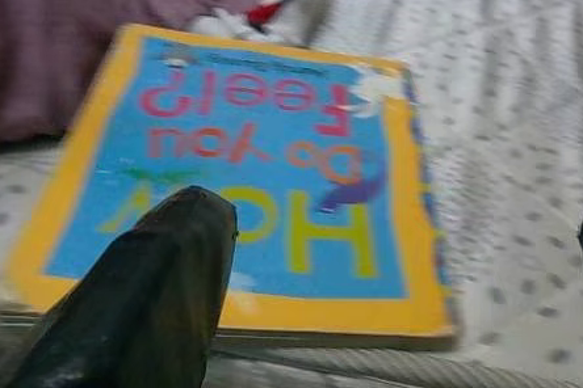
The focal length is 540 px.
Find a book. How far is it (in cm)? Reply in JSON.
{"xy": [305, 136], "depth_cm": 27.0}
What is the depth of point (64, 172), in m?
0.224
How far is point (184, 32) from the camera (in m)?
0.311
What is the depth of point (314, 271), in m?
0.214
